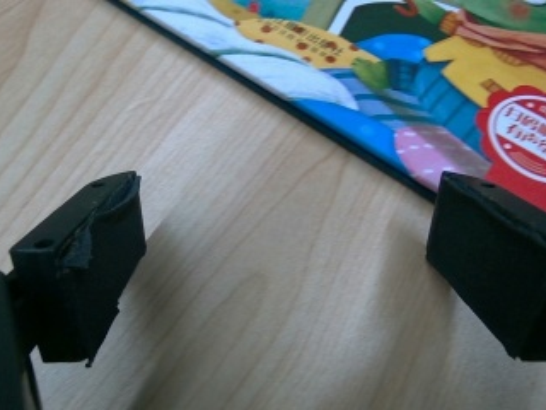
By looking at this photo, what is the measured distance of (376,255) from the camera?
10.2 centimetres

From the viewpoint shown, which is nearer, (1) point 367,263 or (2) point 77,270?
(2) point 77,270

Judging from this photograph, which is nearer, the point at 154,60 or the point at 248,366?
the point at 248,366

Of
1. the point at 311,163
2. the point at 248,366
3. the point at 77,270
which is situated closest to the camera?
the point at 77,270

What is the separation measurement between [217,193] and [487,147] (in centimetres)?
8.3

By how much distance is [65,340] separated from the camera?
65 millimetres

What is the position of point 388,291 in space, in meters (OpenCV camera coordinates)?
(0.030, 0.023, 0.098)

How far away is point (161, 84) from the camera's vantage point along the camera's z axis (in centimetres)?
12.3

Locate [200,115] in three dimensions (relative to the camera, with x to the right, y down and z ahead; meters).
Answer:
(-0.023, -0.029, 0.119)

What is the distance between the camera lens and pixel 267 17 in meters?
0.135

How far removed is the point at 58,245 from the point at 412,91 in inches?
4.43

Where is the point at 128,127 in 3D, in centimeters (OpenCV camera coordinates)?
(-4.6, -2.5, 11.6)

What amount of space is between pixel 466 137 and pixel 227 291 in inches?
3.41

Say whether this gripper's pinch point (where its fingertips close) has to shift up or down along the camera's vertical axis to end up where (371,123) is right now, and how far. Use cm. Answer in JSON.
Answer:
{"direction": "up", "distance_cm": 2.7}

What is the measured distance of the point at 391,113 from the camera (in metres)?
0.119

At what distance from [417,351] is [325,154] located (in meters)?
0.059

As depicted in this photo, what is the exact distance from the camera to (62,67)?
12.5 centimetres

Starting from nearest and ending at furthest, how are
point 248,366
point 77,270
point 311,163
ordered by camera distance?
point 77,270 < point 248,366 < point 311,163

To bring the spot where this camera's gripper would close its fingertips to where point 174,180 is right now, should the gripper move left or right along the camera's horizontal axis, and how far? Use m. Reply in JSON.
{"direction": "left", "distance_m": 0.035}

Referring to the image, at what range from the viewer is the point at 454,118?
4.71 inches

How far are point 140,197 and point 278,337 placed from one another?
5.5 centimetres

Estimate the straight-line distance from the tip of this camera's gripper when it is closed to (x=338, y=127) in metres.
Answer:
0.030

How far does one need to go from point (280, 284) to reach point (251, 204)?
0.024 meters

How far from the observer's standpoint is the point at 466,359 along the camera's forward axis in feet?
0.301

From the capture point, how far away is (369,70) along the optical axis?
0.127 meters

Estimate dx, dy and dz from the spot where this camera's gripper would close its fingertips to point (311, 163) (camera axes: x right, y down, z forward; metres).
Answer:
(0.005, -0.015, 0.001)

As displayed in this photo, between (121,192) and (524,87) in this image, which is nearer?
(121,192)
